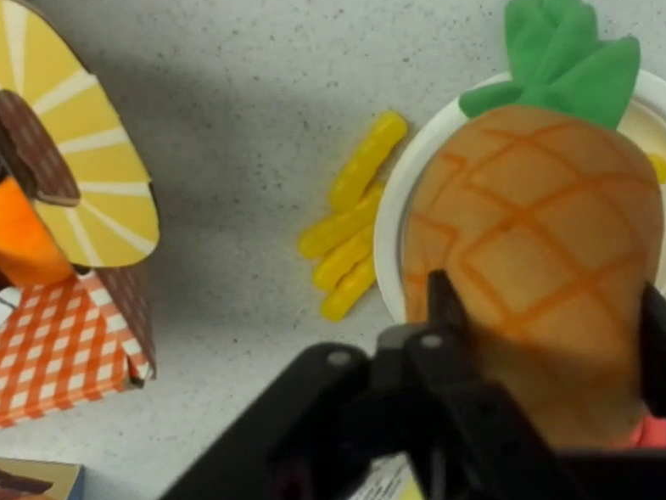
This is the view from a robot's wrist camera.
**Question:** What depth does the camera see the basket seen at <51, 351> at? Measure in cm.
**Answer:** Roughly 25.2 cm

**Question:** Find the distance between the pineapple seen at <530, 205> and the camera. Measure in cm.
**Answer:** Roughly 14.7 cm

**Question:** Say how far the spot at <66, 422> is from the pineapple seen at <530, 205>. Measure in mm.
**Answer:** Roughly 314 mm

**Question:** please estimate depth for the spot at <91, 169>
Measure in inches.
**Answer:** Roughly 7.1 in

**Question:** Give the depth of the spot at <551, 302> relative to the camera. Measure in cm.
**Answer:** Roughly 13.5 cm

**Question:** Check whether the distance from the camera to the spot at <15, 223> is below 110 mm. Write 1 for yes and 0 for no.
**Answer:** 0

